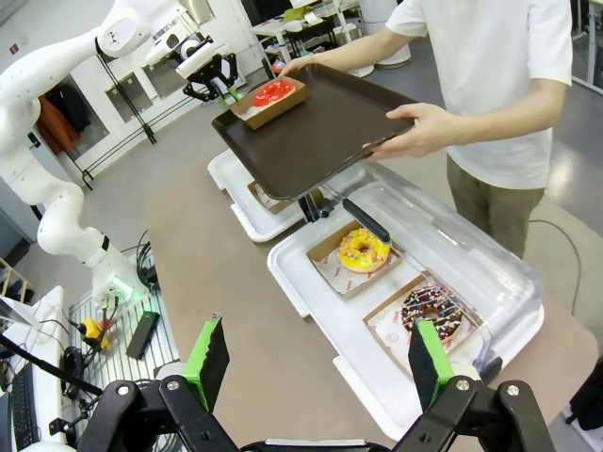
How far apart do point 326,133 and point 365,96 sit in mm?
115

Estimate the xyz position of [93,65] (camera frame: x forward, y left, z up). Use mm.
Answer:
(3029, 2417, 1907)

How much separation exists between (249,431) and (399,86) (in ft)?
9.777

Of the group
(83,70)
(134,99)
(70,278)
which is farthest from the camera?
(134,99)

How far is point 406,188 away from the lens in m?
0.666

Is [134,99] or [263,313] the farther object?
[134,99]

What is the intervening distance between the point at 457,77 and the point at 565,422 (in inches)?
49.32

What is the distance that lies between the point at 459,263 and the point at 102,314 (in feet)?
3.328

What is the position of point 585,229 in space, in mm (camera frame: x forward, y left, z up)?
(1346, -1435, 20)

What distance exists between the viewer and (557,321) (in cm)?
41.9

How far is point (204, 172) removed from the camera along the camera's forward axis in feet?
3.415

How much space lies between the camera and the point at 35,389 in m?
0.764

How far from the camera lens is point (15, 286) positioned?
2.491 m

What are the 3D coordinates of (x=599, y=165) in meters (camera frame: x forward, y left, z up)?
(1.532, -1.820, 0.422)

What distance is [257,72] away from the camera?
4.019 m

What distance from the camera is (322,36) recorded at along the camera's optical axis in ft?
9.841

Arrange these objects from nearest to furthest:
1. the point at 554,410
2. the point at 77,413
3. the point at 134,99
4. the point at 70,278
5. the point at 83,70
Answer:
the point at 554,410, the point at 77,413, the point at 70,278, the point at 83,70, the point at 134,99

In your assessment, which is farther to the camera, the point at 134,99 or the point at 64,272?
the point at 134,99

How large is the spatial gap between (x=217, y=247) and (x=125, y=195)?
2.750m

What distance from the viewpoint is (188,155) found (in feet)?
9.985

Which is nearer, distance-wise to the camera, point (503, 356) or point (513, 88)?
point (503, 356)

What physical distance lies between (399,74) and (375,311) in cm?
301.9

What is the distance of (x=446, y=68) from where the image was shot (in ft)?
2.014
